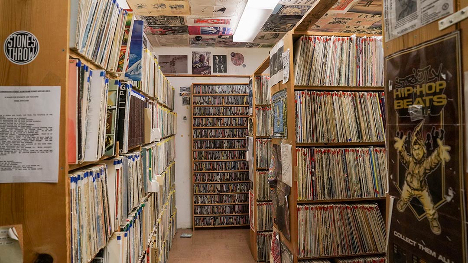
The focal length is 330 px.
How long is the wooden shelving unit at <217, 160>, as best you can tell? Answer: 2.03 meters.
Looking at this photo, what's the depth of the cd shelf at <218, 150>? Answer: 4.66 meters.
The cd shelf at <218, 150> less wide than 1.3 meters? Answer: Yep.
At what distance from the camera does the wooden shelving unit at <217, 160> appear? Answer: 4.64 meters.
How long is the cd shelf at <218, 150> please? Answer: 2.03 meters.
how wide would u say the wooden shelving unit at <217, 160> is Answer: 0.75 meters.
